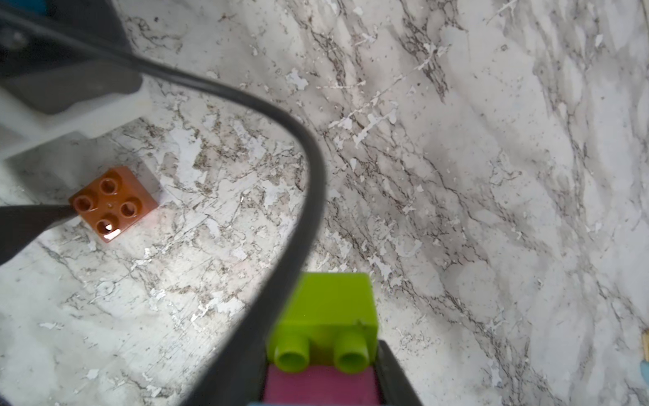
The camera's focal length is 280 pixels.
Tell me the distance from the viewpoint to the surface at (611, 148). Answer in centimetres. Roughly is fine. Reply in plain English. From the viewpoint of this photo, the surface at (611, 148) is 31 cm away.
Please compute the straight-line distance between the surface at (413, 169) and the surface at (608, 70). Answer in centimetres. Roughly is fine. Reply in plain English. The straight-line distance between the surface at (413, 169) and the surface at (608, 70) is 24 cm.
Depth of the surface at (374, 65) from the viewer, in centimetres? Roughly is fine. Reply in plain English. The surface at (374, 65) appears at a camera distance of 22 cm.
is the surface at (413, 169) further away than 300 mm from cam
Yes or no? no
